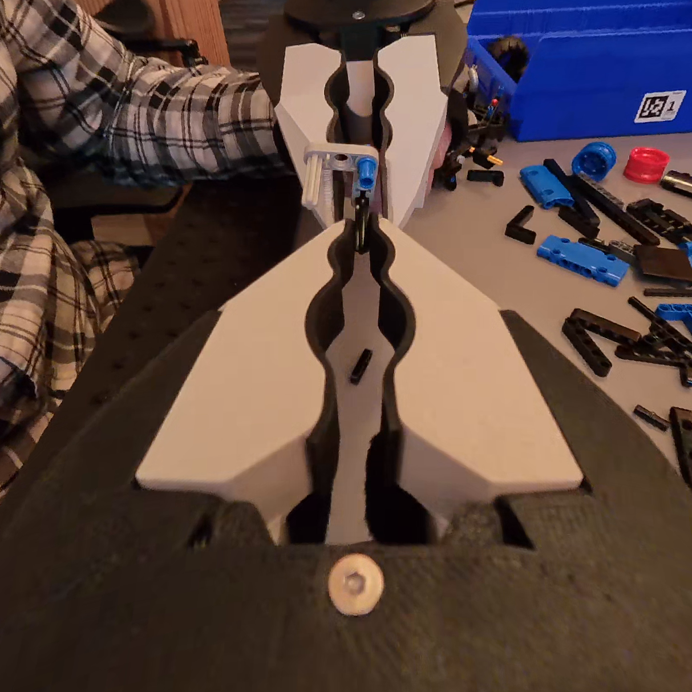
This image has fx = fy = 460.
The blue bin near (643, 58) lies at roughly 0.362 meters from the camera.
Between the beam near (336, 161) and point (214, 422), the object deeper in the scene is the beam near (336, 161).
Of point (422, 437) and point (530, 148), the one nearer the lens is point (422, 437).
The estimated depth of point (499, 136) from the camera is 0.416 meters.
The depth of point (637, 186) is 0.373 meters.
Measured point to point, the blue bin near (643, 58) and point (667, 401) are 0.322 meters apart.
